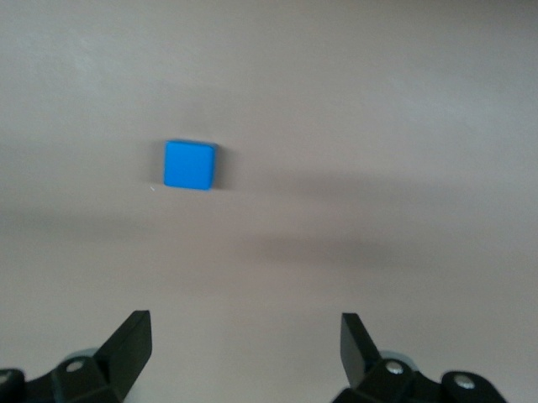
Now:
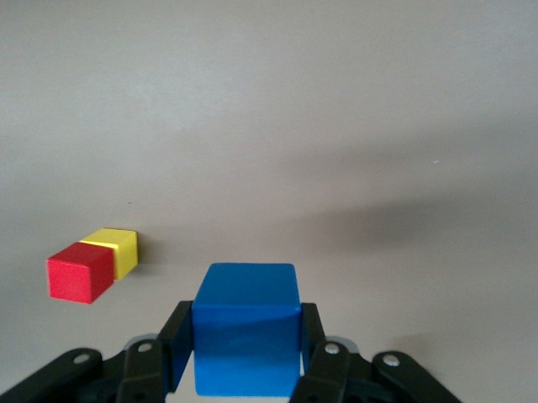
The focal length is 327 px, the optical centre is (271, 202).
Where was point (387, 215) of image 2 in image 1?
[101, 232]
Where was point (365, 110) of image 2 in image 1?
[91, 127]
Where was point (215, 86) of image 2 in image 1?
out of view
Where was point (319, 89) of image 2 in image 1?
[48, 92]
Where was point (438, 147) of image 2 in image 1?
[156, 181]
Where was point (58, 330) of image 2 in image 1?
out of view
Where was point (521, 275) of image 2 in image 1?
[216, 314]
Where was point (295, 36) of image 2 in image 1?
[28, 31]
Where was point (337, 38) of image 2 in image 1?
[72, 49]
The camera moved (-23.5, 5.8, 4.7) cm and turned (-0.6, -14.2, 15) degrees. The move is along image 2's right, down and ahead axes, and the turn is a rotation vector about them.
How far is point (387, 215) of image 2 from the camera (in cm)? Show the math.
Same point in image 1: (101, 232)
Lens distortion: small
Corrected for the turn = (101, 232) rotated by (0.6, 14.2, -15) degrees = (205, 255)
Disparity in x = 205 − 387 = -182 px
Pixels from centre = 205 − 271 = -66 px
Depth = (focal length × move right − pixels from centre × move ahead) ÷ disparity = (327 × (-23.5) − (-66) × 4.7) ÷ (-182) = (-7684.5 − (-310.2)) ÷ (-182) = -7374.3 ÷ (-182) = 40.5 cm
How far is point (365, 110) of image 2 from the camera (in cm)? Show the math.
Same point in image 1: (91, 127)
Lens distortion: small
Corrected for the turn = (91, 127) rotated by (0.6, 14.2, -15) degrees = (173, 166)
Disparity in x = 173 − 365 = -192 px
Pixels from centre = 173 − 271 = -98 px
Depth = (focal length × move right − pixels from centre × move ahead) ÷ disparity = (327 × (-23.5) − (-98) × 4.7) ÷ (-192) = (-7684.5 − (-460.6)) ÷ (-192) = -7223.9 ÷ (-192) = 37.6 cm
